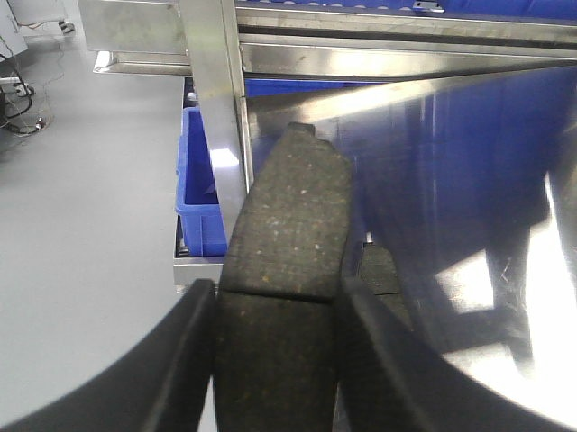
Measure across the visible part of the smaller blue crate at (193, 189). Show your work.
Actual span ≈ 29.2 cm
Edge pixels: (182, 131), (207, 255)
Apparent span = √((207 - 182)² + (255 - 131)²) = 126 px
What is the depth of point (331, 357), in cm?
12.8
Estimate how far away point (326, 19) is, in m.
0.587
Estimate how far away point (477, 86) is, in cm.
58.9
